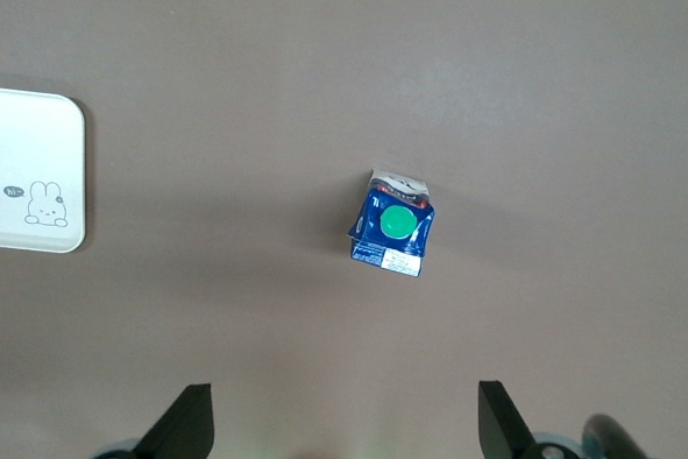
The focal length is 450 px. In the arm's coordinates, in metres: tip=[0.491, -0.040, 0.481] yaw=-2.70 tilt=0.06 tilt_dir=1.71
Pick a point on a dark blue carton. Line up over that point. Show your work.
Dark blue carton: at (389, 232)
Going straight down, the gripper lands at: (366, 235)
Offset right in the picture ≈ 0.022 m
Offset up in the picture ≈ 0.004 m
Picture right, in the arm's axes = (cos(yaw), sin(yaw)) = (cos(-2.70), sin(-2.70)) = (-0.904, -0.427)
Picture up, in the arm's axes = (-sin(yaw), cos(yaw)) = (0.427, -0.904)
Move = offset right * picture right + offset up * picture up = 0.022 * (-0.904, -0.427) + 0.004 * (0.427, -0.904) = (-0.018, -0.013) m
Goal = tip + move = (0.491, -0.040) + (-0.018, -0.013) = (0.473, -0.053) m
Distance to move = sqrt((-0.018)^2 + (-0.013)^2) = 0.022 m
Lined up before moving (within 0.02 m)? 0.022 >= 0.02, so no
